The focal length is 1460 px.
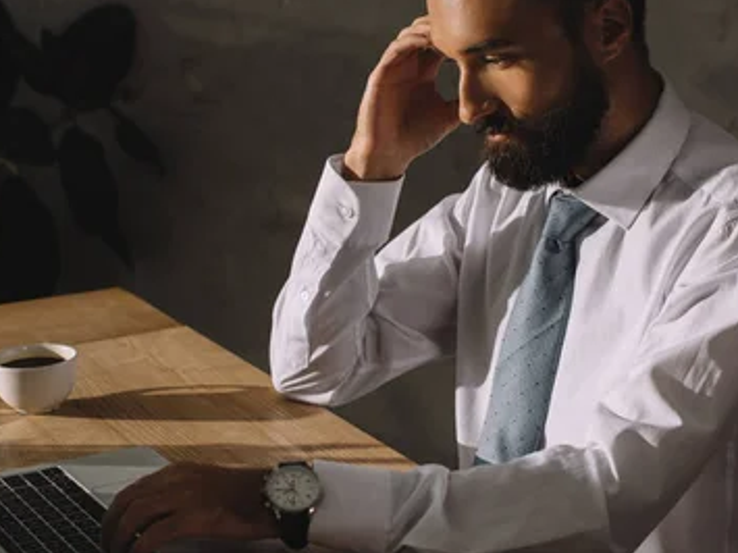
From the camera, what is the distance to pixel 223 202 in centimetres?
319

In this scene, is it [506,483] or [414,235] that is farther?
[414,235]

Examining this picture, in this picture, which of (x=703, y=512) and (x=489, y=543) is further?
(x=703, y=512)

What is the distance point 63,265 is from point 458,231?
1.46m

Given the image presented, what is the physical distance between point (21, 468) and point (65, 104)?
1.59m

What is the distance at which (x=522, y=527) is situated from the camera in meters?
1.32

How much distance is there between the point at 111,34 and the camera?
9.87ft

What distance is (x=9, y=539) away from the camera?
4.44 ft

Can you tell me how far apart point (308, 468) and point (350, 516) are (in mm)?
65

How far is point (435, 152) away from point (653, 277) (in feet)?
4.51

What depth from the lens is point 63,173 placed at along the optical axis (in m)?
2.98

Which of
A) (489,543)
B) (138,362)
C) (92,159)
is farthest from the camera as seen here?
(92,159)

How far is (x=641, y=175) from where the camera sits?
170cm

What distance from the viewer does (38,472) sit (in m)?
1.53

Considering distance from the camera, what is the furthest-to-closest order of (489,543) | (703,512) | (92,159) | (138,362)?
(92,159), (138,362), (703,512), (489,543)

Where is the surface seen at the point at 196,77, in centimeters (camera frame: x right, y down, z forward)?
(-37, -42, 313)

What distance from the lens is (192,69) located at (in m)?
3.13

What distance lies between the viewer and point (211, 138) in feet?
10.4

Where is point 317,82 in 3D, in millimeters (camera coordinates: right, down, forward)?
(-109, -407, 3072)

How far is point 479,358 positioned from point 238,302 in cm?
134

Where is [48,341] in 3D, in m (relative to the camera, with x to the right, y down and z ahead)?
(-0.44, 0.09, 1.99)

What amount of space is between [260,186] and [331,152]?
7.2 inches

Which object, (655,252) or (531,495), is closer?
(531,495)
